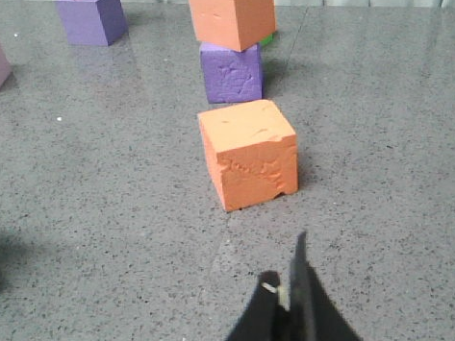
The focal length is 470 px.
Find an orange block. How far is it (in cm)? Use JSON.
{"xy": [249, 138], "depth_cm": 35.0}
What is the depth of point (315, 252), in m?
0.340
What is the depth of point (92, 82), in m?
0.562
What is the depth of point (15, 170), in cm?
43.4
